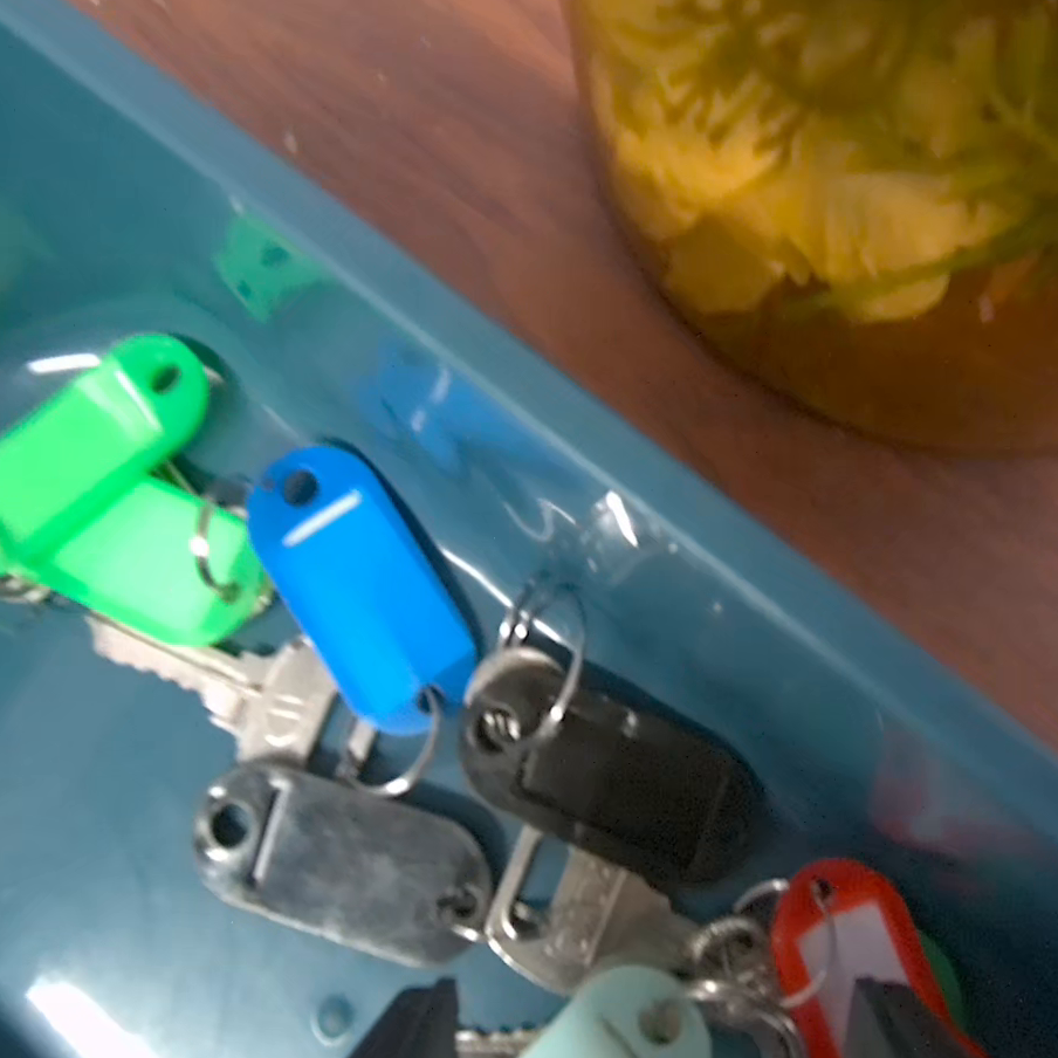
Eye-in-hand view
Input: As a shutter curtain closes across the frame starting from the left, which is hidden last, the red tag seen at (847, 950) or the blue tag seen at (359, 585)?
(A) the blue tag (B) the red tag
Output: B
Input: Suppose a hand passes sideways just in front of the lens, blocking the blue tag seen at (359, 585) earlier than the red tag seen at (847, 950). From which side, right or left, did it enter?
(A) right (B) left
Output: B
Input: Pushing the grey tag seen at (336, 852) from its left side in the image, would it travel toward the middle or the edge of the photo?
(A) the edge (B) the middle
Output: B
Input: When passing the grey tag seen at (336, 852) over to the black tag seen at (615, 778), does the object travel rightward in the photo?
(A) no (B) yes
Output: B
